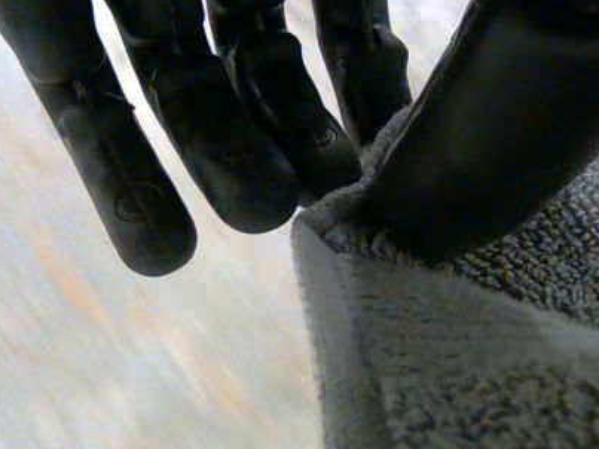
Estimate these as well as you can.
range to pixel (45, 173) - 55.6 centimeters.
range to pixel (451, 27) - 61.6 centimeters.
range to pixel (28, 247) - 52.8 centimeters.
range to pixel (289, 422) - 46.4 centimeters.
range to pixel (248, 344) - 49.0 centimeters.
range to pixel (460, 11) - 62.4 centimeters.
